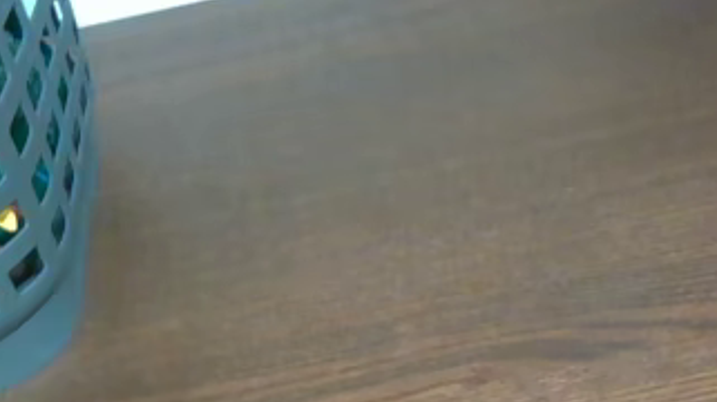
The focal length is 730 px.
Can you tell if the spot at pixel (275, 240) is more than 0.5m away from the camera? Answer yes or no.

no

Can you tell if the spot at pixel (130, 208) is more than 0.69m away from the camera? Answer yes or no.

no

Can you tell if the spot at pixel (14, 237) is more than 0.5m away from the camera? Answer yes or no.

no

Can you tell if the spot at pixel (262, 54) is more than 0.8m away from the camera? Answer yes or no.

no

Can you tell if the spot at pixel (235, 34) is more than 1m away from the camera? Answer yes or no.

no

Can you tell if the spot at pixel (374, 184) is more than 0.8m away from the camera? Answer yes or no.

no

